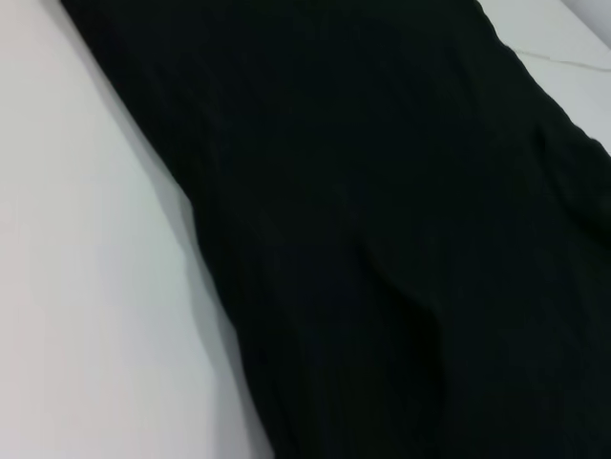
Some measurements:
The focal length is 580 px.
Order the shirt at (x=402, y=238) and the surface at (x=362, y=324) by distance to the camera: which is closest? Use a full sentence. Of the shirt at (x=402, y=238) and the surface at (x=362, y=324), the lower depth value goes to the surface at (x=362, y=324).
Find the distance between the surface at (x=158, y=370) and the camera. Measure in cm. A rough figure will do. Use a full sentence. The range from the camera to the surface at (x=158, y=370) is 22 cm.
How far from the camera would you say the surface at (x=404, y=161) is? Measure in cm. A rough figure will do. Use a full sentence. The image puts the surface at (x=404, y=161) at a depth of 40 cm.
Check whether the distance from the camera to the surface at (x=16, y=174) is below 50 cm. Write 1 for yes and 0 for no. 1
Any idea how far the shirt at (x=402, y=238) is from the surface at (x=404, y=161)? Measure in cm. A rough figure will do. Use a full sentence. Measured in 3D, the distance from the shirt at (x=402, y=238) to the surface at (x=404, y=161) is 8 cm.
What's the 3D distance the surface at (x=362, y=324) to the surface at (x=496, y=52)? Measure in cm. A rough figure will do. Use a full sentence. A string stretched from the surface at (x=362, y=324) to the surface at (x=496, y=52) would measure 45 cm.
